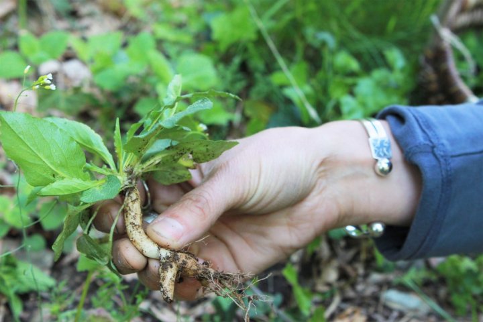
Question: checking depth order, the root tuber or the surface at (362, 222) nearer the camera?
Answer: root tuber

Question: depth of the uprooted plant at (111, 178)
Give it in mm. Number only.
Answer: 377

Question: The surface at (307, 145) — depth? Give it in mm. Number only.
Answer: 463

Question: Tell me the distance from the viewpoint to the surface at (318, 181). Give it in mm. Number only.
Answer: 480

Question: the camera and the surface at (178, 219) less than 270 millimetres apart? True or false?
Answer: False

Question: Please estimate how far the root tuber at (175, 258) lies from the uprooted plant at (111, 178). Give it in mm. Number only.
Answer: 54

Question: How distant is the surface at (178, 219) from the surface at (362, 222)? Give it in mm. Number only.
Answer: 156

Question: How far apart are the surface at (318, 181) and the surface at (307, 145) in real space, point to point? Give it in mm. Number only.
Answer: 29

